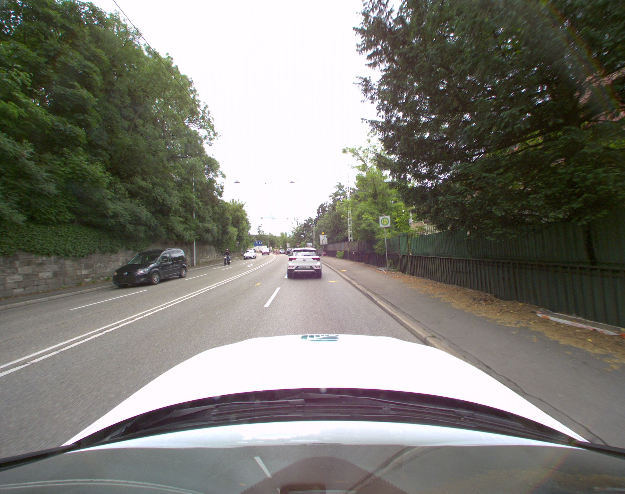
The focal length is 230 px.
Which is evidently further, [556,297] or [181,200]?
[181,200]

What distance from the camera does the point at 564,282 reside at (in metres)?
4.20

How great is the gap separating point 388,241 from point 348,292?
6.12 metres

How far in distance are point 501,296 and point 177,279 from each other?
49.7 feet

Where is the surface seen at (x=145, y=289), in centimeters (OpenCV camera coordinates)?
(-754, 190, 1028)

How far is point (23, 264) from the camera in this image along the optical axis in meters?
9.47

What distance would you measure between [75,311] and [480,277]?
11.1 metres

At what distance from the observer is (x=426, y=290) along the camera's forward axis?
7050 mm

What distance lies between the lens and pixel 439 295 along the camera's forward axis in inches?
247

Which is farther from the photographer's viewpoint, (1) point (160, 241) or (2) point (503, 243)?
(1) point (160, 241)

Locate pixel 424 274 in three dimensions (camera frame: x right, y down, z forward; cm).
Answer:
(427, 113, 924)

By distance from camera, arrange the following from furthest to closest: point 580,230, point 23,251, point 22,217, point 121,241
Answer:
1. point 121,241
2. point 23,251
3. point 22,217
4. point 580,230

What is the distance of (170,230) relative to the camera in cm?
1885

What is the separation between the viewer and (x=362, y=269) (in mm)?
14311

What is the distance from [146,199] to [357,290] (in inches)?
609

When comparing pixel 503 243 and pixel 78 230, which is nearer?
pixel 503 243

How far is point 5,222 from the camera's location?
27.2 ft

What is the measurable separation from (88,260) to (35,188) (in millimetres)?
4600

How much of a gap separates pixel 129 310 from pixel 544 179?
9.47 m

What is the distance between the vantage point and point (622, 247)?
3.41 metres

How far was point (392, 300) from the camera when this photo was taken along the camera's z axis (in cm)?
617

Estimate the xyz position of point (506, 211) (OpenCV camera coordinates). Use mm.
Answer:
(3319, -584, 4081)

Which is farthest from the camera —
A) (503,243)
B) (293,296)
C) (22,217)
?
(22,217)
